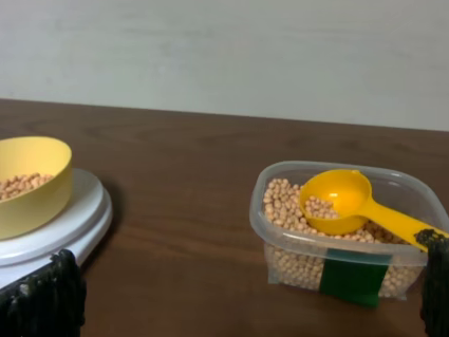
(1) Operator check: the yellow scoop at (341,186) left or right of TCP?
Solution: For the yellow scoop at (341,186), it's right.
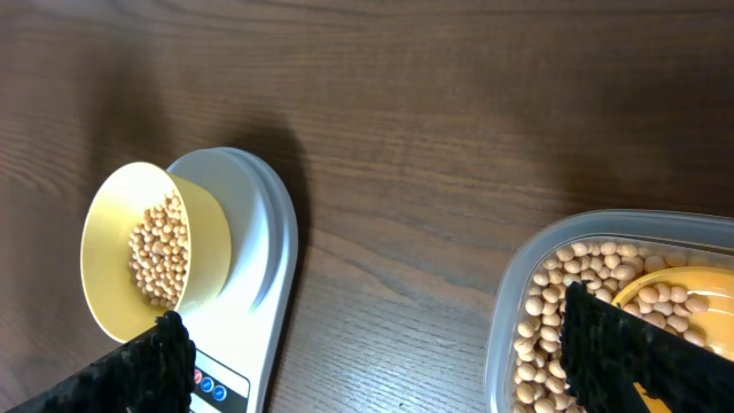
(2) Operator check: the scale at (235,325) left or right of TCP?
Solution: For the scale at (235,325), it's left.
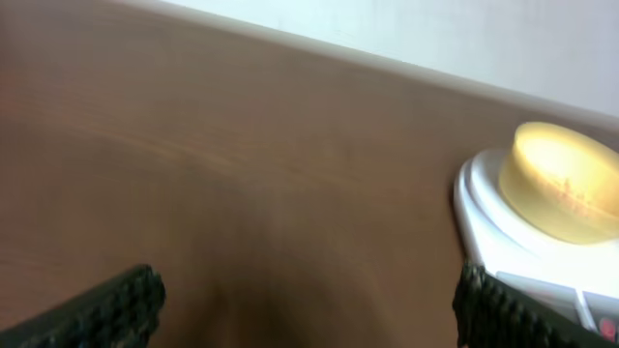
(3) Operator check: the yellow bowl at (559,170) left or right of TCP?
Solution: For the yellow bowl at (559,170), it's right.
